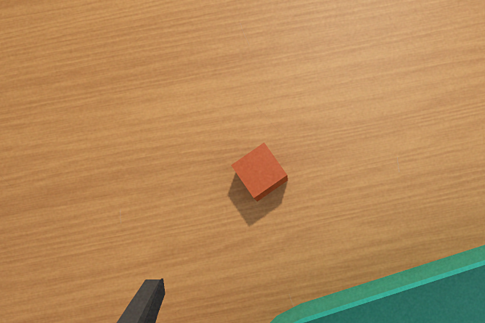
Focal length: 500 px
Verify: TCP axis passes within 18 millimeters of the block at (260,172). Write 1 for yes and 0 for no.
0

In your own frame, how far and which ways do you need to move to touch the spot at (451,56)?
Move 88 millimeters right, 21 millimeters up and 200 millimeters forward.

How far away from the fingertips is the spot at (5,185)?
Roughly 248 millimeters.

